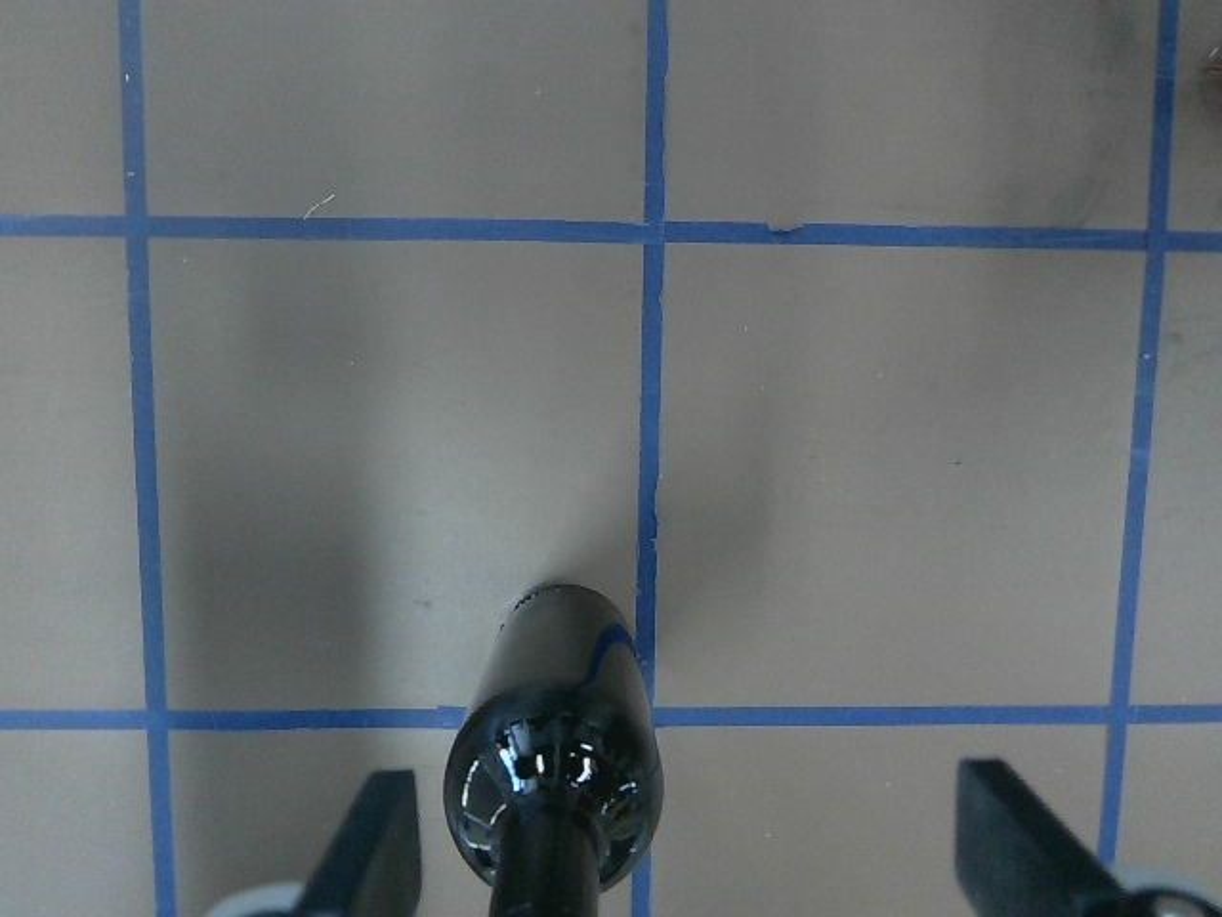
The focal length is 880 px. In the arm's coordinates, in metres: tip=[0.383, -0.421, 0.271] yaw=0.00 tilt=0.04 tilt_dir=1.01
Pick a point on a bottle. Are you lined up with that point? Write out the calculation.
Bottle: at (554, 768)
Going straight down, the gripper lands at: (630, 545)
Gap right in the image ~ -0.029 m
Gap up in the image ~ -0.042 m
Image right, in the arm's axes = (cos(yaw), sin(yaw)) = (cos(0.00), sin(0.00)) = (1.000, 0.000)
Image up, in the arm's axes = (-sin(yaw), cos(yaw)) = (0.000, 1.000)
Move = gap right * image right + gap up * image up = -0.029 * (1.000, 0.000) + (-0.042) * (0.000, 1.000) = (-0.029, -0.042) m
New position = tip + move = (0.383, -0.421) + (-0.029, -0.042) = (0.354, -0.463) m
Distance to move = sqrt((-0.029)**2 + (-0.042)**2) = 0.051 m
Lined up (within 0.02 m)? 0.051 >= 0.02, so no
